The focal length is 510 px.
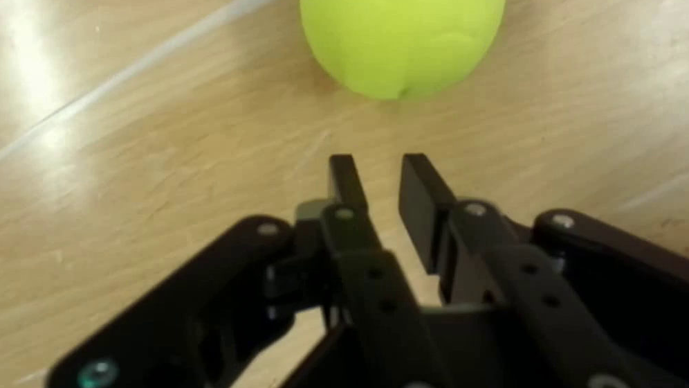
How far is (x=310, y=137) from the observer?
19.7 centimetres

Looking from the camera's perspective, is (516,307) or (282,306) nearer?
(516,307)

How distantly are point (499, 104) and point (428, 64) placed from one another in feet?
0.197

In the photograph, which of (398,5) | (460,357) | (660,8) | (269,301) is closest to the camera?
(460,357)

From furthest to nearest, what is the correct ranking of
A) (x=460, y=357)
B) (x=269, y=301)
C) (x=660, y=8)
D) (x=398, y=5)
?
(x=660, y=8)
(x=398, y=5)
(x=269, y=301)
(x=460, y=357)

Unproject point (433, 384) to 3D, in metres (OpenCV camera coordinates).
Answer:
(0.012, 0.027, 0.073)

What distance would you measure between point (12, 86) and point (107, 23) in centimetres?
4.8

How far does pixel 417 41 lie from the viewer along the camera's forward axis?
0.459ft

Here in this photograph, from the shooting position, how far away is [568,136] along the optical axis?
7.75 inches

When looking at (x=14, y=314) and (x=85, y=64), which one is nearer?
(x=85, y=64)

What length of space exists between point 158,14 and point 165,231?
8.7cm

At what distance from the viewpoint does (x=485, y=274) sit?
104mm

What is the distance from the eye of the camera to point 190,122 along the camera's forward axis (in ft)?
0.642

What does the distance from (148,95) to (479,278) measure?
0.479 feet

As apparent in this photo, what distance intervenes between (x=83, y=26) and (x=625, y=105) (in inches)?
8.10

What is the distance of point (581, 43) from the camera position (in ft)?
0.615

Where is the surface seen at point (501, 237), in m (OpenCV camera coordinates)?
(0.036, 0.010, 0.119)

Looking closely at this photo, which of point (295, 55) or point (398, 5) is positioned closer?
point (398, 5)

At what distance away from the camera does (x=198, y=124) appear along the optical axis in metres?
0.196

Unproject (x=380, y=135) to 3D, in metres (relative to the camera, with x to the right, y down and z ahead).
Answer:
(0.014, -0.023, 0.197)

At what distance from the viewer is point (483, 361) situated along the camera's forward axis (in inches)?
3.40

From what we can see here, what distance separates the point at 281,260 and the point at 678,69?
0.166 meters

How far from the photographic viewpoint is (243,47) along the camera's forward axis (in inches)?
7.39
